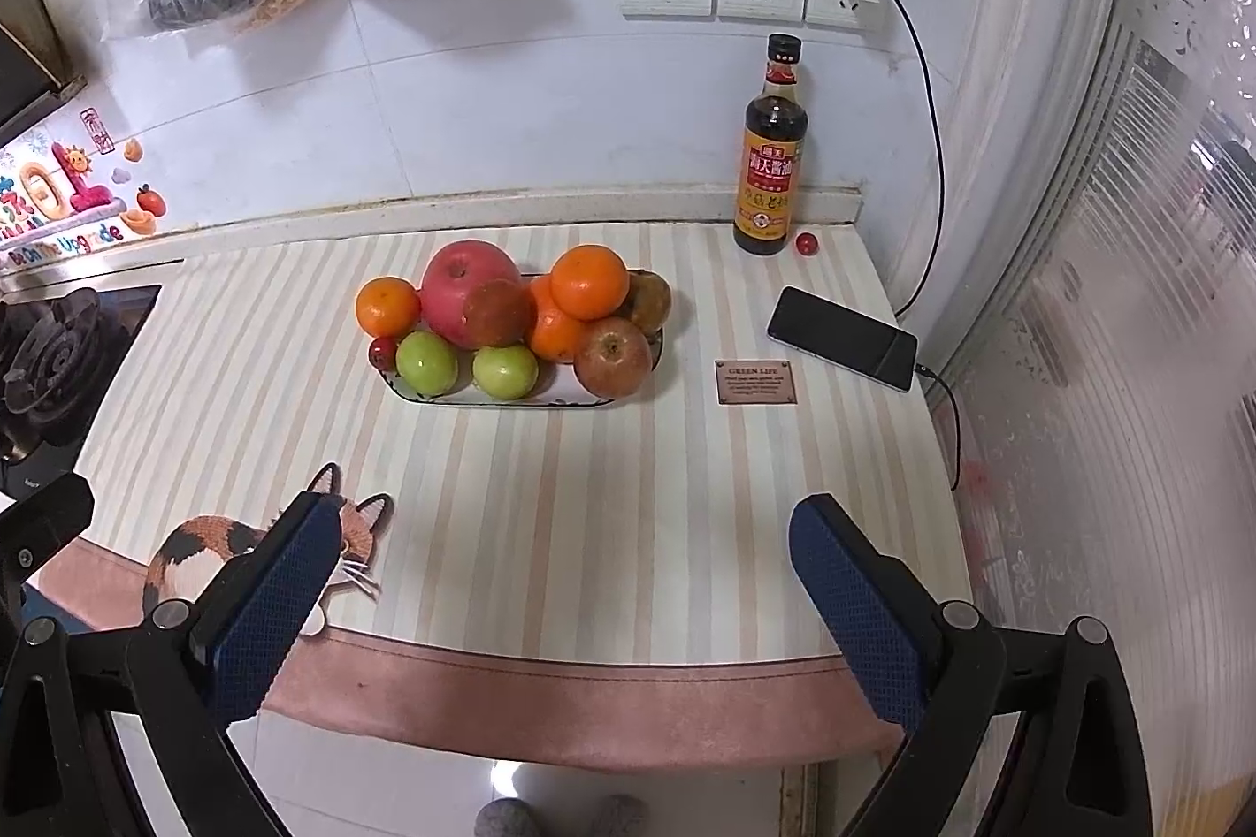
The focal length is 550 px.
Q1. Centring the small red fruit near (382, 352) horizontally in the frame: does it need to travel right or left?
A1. right

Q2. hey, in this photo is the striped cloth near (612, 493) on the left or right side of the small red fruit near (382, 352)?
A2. right

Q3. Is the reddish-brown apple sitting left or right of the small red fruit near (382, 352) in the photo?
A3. right

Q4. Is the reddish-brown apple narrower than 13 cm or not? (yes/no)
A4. yes

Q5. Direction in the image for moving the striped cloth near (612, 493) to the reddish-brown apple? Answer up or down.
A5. up

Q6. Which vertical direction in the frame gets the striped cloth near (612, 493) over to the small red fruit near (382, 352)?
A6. up

